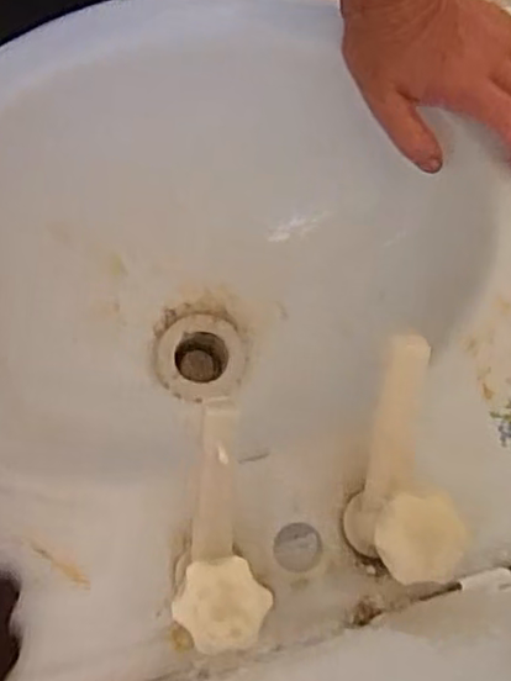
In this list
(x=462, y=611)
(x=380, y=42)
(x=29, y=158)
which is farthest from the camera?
(x=29, y=158)

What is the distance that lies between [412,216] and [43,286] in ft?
0.859

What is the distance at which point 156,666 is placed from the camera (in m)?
0.429

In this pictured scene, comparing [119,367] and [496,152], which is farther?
[119,367]

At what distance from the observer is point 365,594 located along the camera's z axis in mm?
450

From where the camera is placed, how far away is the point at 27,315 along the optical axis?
54.5cm

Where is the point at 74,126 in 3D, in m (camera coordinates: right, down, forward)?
(-0.135, -0.157, 0.573)

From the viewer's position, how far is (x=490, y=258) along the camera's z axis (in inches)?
20.23

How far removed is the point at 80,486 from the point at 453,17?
367mm

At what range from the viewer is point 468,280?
0.514 metres

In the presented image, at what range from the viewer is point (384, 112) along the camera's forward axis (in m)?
0.518

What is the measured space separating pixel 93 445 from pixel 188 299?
149 mm

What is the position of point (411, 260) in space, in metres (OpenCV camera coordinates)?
(0.103, -0.052, 0.542)

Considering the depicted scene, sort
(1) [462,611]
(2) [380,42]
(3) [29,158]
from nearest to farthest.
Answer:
(1) [462,611], (2) [380,42], (3) [29,158]

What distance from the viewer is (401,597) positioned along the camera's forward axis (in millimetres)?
458

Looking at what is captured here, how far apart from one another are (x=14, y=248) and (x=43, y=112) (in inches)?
3.98

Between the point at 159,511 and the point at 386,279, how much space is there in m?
0.223

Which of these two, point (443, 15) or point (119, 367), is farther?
point (119, 367)

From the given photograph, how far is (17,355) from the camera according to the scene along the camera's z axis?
532mm

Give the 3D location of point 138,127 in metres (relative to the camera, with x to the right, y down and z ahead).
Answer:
(-0.091, -0.161, 0.597)

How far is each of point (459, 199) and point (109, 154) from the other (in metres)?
0.254

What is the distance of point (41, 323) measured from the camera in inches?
21.63

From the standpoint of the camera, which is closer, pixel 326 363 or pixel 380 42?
pixel 380 42
